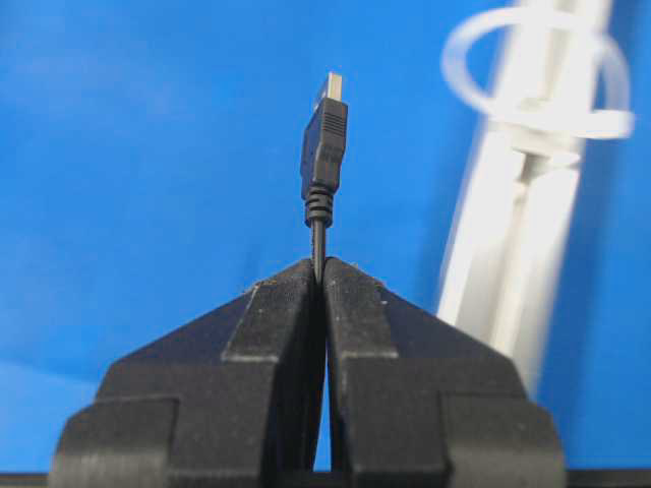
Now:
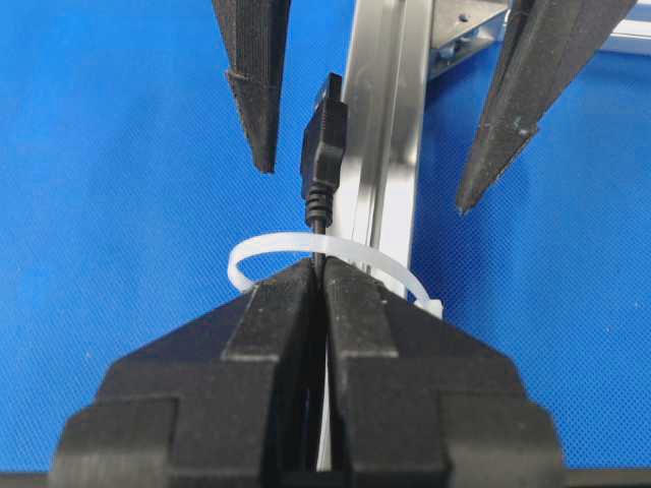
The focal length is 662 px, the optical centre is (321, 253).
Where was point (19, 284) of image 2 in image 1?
[209, 87]
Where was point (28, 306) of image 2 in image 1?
[217, 106]
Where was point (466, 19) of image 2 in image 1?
out of view
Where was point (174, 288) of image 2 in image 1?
[348, 104]
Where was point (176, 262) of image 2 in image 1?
[350, 83]
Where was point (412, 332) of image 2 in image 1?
on the gripper
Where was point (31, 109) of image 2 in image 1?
out of view
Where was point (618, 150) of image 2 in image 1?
out of view
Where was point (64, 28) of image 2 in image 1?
out of view
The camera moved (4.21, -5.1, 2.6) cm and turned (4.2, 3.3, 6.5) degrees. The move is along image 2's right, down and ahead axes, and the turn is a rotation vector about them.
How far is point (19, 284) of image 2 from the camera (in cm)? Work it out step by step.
Same point in image 1: (209, 87)
Lens distortion: small
With the camera's turn undone = (209, 87) rotated by (-4.2, -3.3, -6.5) degrees = (156, 152)
Parallax in x = 156 - 19 = 137 px
Pixels from centre = 156 - 321 = -165 px
Depth = (focal length * move right - pixels from centre * move ahead) / parallax = (662 * 4.21 - (-165) * 2.6) / 137 = (2787.02 - (-429)) / 137 = 3216.02 / 137 = 23.5 cm
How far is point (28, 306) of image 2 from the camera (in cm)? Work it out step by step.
Same point in image 1: (217, 106)
Lens distortion: small
With the camera's turn undone = (217, 106) rotated by (-4.2, -3.3, -6.5) degrees = (166, 170)
Parallax in x = 166 - 28 = 138 px
Pixels from centre = 166 - 321 = -155 px
Depth = (focal length * move right - pixels from centre * move ahead) / parallax = (662 * 4.21 - (-155) * 2.6) / 138 = (2787.02 - (-403)) / 138 = 3190.02 / 138 = 23.1 cm
